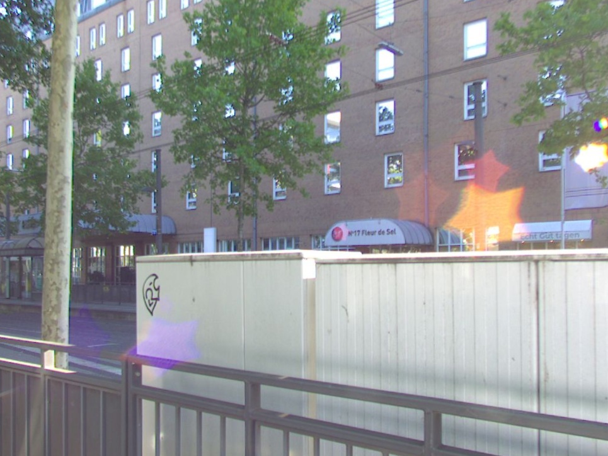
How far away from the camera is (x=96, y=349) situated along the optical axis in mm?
13036

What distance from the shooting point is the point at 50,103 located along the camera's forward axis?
13.6 feet

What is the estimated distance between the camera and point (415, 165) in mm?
32246

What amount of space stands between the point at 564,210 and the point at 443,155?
884cm

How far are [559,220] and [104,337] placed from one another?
20.1 meters

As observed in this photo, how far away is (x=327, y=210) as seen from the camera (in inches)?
1393

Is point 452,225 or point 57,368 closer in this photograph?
point 57,368

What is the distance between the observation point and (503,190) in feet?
96.4

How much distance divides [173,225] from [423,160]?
19195 mm

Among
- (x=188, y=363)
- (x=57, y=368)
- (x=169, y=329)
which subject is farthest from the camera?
(x=169, y=329)

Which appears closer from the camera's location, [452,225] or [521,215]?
[521,215]

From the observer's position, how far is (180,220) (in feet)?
142

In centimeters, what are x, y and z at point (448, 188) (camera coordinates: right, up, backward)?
(686, 181, -3107)

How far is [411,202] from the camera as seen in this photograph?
3226cm

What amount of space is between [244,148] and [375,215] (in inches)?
609

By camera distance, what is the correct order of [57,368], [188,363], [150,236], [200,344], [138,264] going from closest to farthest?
[138,264], [57,368], [188,363], [200,344], [150,236]

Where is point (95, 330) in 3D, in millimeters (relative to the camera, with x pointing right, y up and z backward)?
(-6209, -2981, -18115)

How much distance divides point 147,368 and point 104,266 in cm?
4067

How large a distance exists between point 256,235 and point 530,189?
53.8 ft

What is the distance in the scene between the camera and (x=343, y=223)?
3134 centimetres

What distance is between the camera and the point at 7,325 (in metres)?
20.0

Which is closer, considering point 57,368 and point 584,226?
point 57,368

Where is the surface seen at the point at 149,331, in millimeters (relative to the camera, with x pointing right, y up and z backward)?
(-4515, -2917, -17816)
